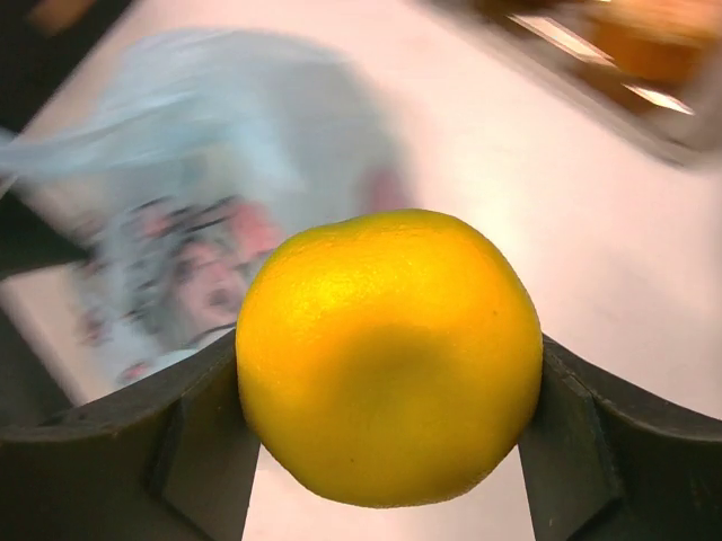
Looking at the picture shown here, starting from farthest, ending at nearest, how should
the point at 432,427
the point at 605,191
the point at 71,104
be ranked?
the point at 71,104, the point at 605,191, the point at 432,427

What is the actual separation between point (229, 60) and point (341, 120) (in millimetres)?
115

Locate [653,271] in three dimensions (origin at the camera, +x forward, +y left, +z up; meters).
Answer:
(0.353, -0.222, 0.000)

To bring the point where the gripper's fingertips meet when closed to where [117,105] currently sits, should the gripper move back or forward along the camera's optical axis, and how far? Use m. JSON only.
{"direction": "forward", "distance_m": 0.204}

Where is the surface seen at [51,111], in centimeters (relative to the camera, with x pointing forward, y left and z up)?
(52.5, 31.7, 16.4)

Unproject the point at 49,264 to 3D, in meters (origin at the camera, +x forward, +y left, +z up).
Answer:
(0.391, 0.237, 0.005)

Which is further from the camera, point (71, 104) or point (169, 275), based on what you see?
point (71, 104)

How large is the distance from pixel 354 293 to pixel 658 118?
0.39m

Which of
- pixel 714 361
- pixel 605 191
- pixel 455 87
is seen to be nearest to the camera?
pixel 714 361

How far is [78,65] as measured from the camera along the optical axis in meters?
0.53

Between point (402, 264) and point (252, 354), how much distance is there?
0.03 meters

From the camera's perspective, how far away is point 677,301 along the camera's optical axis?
34.5 centimetres

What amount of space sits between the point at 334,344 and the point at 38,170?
1.197ft

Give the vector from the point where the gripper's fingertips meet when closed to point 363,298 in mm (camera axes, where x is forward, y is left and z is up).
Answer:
(-61, 9, 13)

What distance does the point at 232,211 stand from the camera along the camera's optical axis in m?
0.44

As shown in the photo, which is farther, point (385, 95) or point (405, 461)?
point (385, 95)

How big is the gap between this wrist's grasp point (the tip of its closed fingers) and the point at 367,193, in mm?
286

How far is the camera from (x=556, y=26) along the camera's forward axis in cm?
40.4

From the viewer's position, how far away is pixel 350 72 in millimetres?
447

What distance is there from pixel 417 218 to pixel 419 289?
1.9 cm

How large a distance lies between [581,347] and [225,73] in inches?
12.95

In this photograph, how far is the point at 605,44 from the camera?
37.9cm

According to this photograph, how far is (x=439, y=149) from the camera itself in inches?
16.28

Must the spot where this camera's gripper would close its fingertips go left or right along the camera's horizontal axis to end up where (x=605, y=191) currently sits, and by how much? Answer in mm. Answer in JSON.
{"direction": "right", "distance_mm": 185}

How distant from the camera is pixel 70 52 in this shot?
51.5 cm

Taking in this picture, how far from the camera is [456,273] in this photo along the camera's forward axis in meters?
0.09
